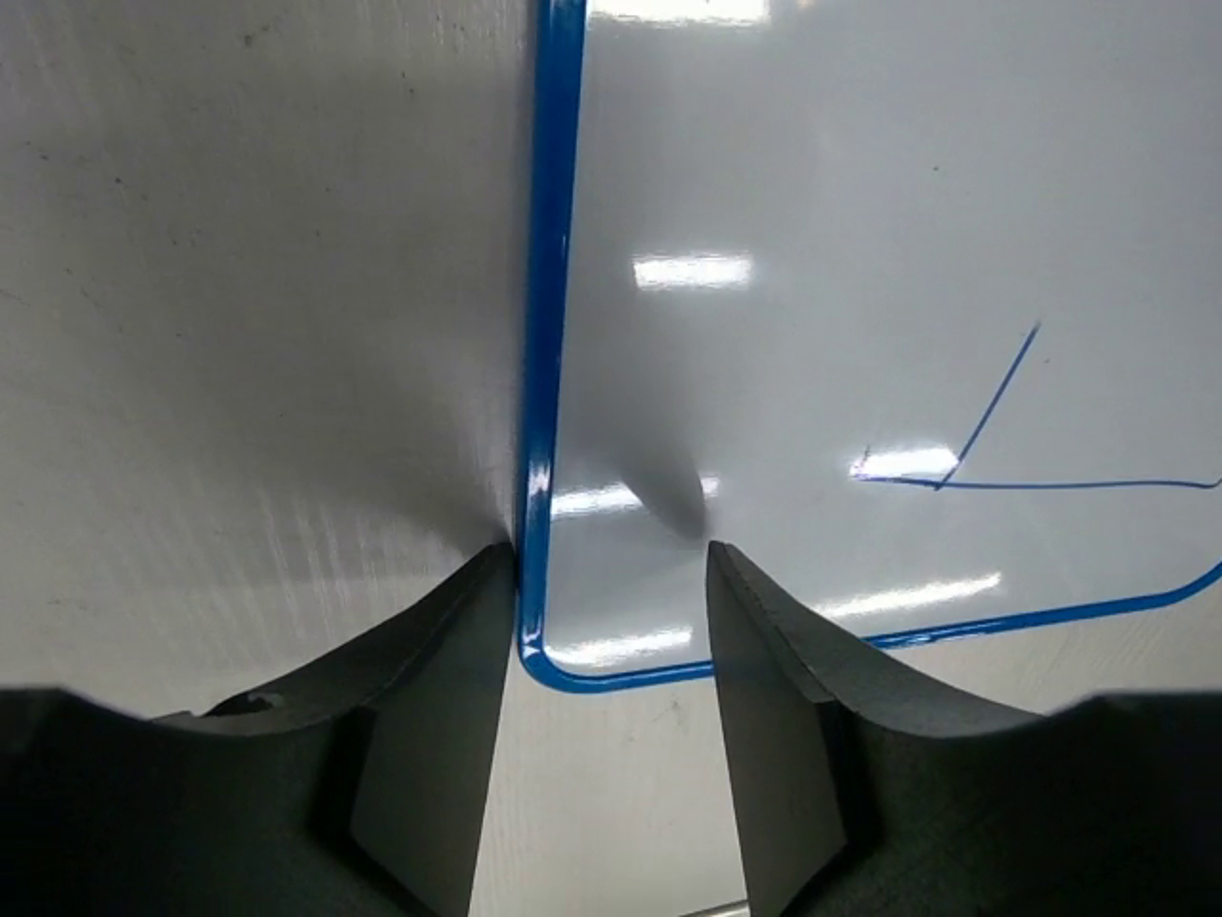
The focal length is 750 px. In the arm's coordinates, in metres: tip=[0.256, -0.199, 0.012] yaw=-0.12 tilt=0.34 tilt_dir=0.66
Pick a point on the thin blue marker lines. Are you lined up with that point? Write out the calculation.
Thin blue marker lines: pixel (1070, 486)
Where the gripper would land: (601, 542)
Gap right in the picture ≈ 0.115 m
Gap up in the picture ≈ -0.006 m, after correcting for the viewing angle (in raw pixels, the point is above the landing spot)
Picture right, in the arm's axes = (cos(yaw), sin(yaw)) = (cos(-0.12), sin(-0.12)) = (0.993, -0.120)
Picture up, in the arm's axes = (-sin(yaw), cos(yaw)) = (0.120, 0.993)
Move = gap right * picture right + gap up * picture up = 0.115 * (0.993, -0.120) + (-0.006) * (0.120, 0.993) = (0.113, -0.020) m
Goal = tip + move = (0.256, -0.199) + (0.113, -0.020) = (0.369, -0.219) m
Length of the move = sqrt(0.113^2 + (-0.020)^2) = 0.115 m
Lined up (within 0.02 m)? 0.115 >= 0.02, so no
